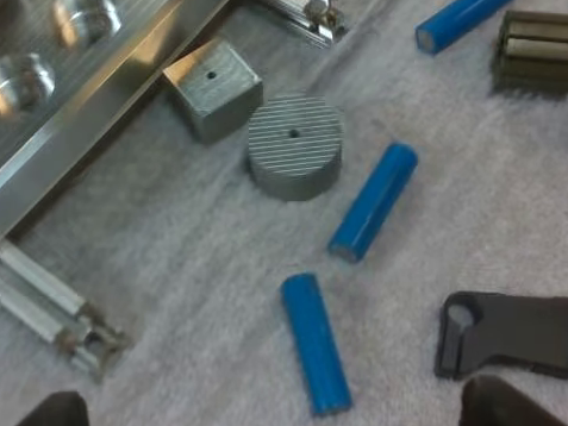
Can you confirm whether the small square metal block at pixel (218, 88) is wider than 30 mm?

Yes

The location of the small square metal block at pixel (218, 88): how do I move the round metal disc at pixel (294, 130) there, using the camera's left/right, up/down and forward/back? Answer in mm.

40 mm left, 24 mm up, 15 mm forward

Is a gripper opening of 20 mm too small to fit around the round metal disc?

Yes

